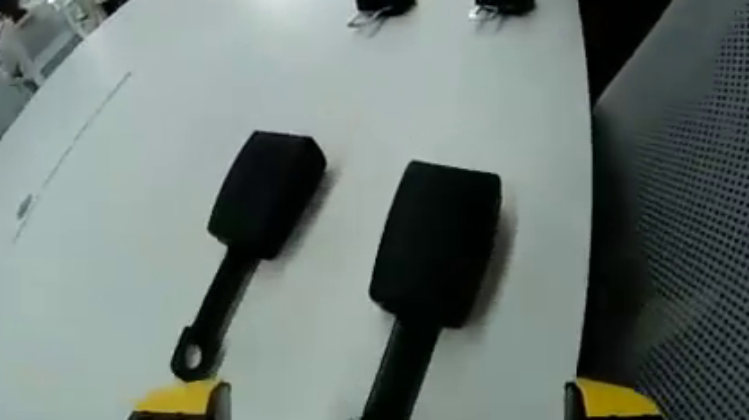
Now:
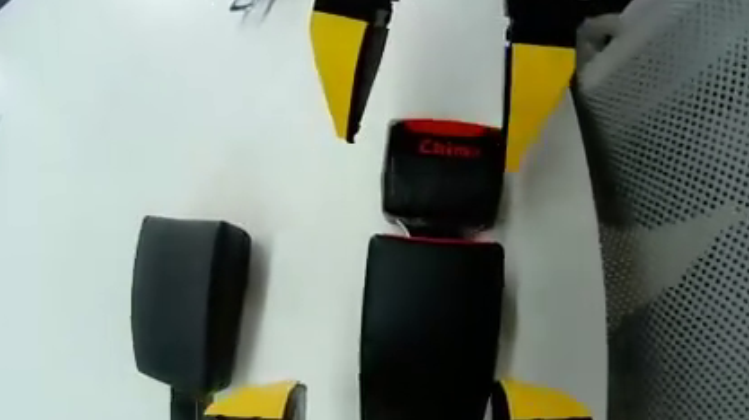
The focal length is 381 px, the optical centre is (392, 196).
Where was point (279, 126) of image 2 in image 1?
[365, 102]
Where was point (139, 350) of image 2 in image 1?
[216, 218]
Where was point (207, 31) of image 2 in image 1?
[324, 38]
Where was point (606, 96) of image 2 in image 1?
[617, 105]
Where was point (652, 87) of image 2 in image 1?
[650, 89]
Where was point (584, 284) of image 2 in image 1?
[579, 235]
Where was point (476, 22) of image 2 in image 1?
[526, 51]
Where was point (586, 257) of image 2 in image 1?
[583, 215]
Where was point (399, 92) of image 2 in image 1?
[457, 90]
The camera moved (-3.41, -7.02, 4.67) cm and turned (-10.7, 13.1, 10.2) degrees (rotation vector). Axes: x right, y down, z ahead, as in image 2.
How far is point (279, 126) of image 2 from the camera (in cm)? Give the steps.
In image 1: (365, 102)
Lens distortion: small
Without the rotation = (365, 102) rotated by (10.7, -13.1, -10.2) degrees = (244, 30)
Shift in y = 30 - 126 = -96 px
Pixels from centre = 30 - 196 = -166 px
Depth = (focal length * move down - pixels from centre * move ahead) / shift = (381 * (-7.02) - (-166) * 4.67) / (-96) = (-2674.62 - (-775.22)) / (-96) = -1899.4 / (-96) = 19.8 cm
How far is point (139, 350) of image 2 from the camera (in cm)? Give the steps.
In image 1: (216, 218)
Lens distortion: too large to triangulate
Depth ≈ 13.3 cm
